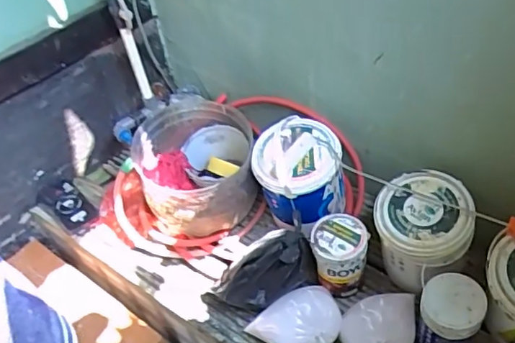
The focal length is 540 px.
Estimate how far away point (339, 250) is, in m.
1.028
